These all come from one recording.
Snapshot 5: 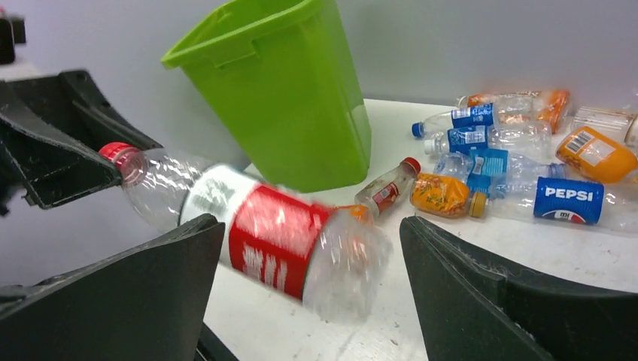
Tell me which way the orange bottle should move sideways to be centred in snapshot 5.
Left.

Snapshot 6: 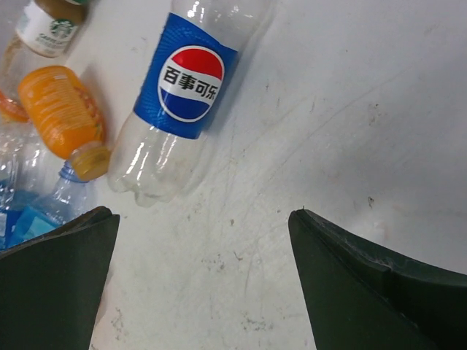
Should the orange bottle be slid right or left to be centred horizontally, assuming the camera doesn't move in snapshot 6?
Right.

